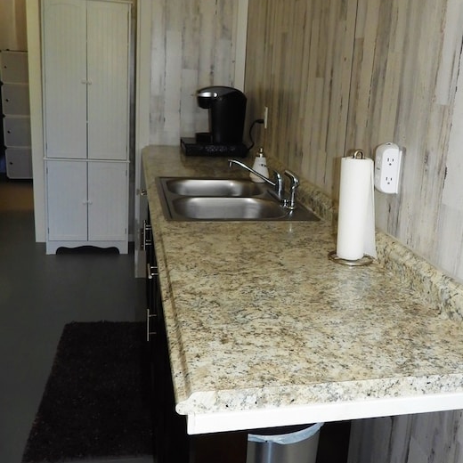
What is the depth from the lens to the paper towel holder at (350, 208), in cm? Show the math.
Edge pixels: (359, 150), (346, 265)
True size across the view ≈ 30.1 cm
Size in the image = sqrt((359 - 346)^2 + (265 - 150)^2) = 116 px
Focal length ≈ 590 px
Distance = focal length * true size / size in the image = 590 * 30.1 / 116 = 153.1 cm
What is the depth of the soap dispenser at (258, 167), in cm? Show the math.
Edge pixels: (261, 147), (261, 182)
True size across the view ≈ 14.4 cm
Size in the image = 182 - 147 = 35 px
Distance = focal length * true size / size in the image = 590 * 14.4 / 35 = 242.7 cm
